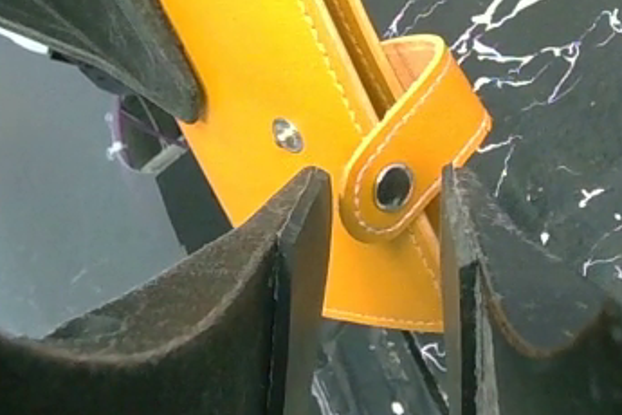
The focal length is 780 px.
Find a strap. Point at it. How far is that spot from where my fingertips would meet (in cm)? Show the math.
Where the fingertips would meet: at (380, 184), depth ≈ 14.9 cm
Strap: at (428, 136), depth ≈ 15.9 cm
Forward = object depth − fingertip depth = 15.9 − 14.9 = 1.0 cm
Right of the fingertips ≈ 0.9 cm
Down from the fingertips ≈ -0.8 cm
Distance = √(forward² + right² + down²) = √(1.0² + 0.9² + (-0.8)²) = 1.6 cm
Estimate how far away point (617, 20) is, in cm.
46.8
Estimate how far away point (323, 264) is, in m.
0.132
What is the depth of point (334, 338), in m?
0.484
